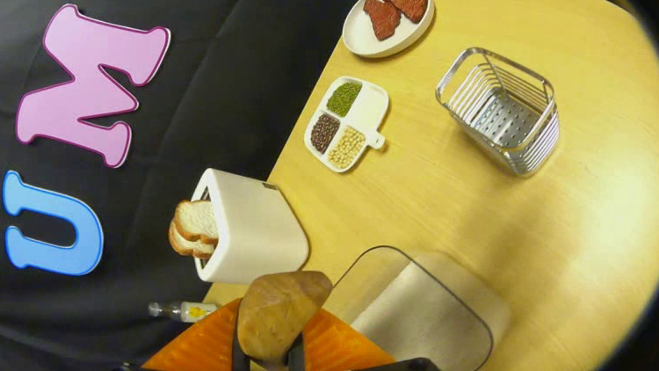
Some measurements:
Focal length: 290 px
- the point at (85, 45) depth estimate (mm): 346
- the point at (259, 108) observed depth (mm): 643
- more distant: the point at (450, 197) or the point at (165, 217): point at (165, 217)
